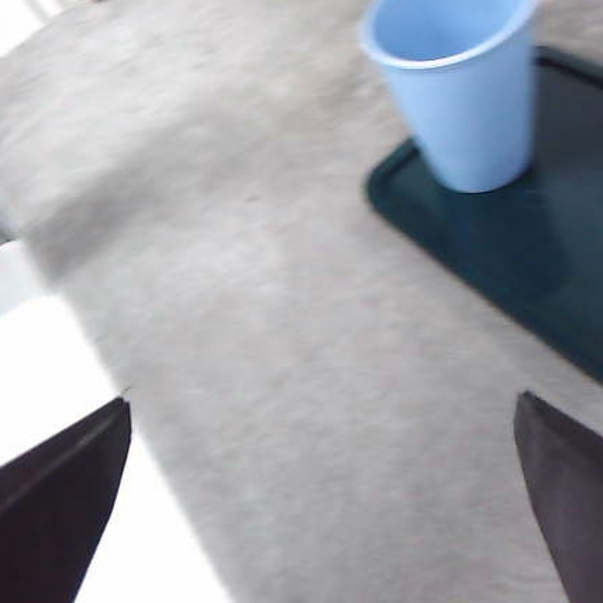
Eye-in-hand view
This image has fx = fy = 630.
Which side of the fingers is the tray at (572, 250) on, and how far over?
129 millimetres right

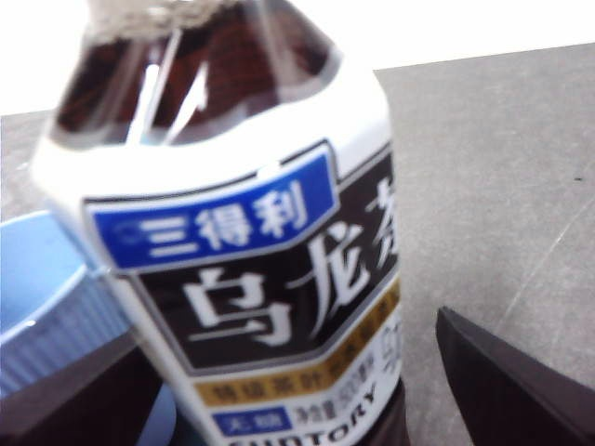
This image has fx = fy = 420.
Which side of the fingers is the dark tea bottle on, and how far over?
13 millimetres left

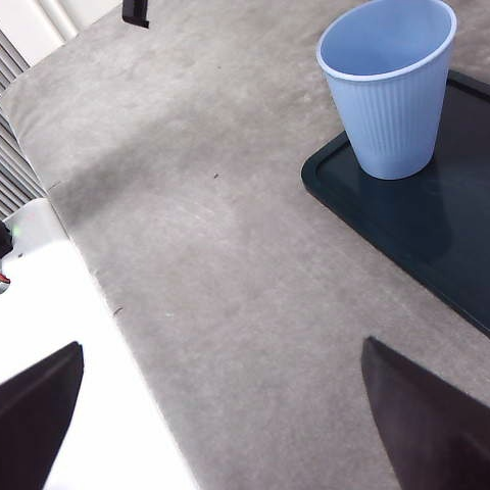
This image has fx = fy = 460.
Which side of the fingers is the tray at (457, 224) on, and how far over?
159 millimetres right

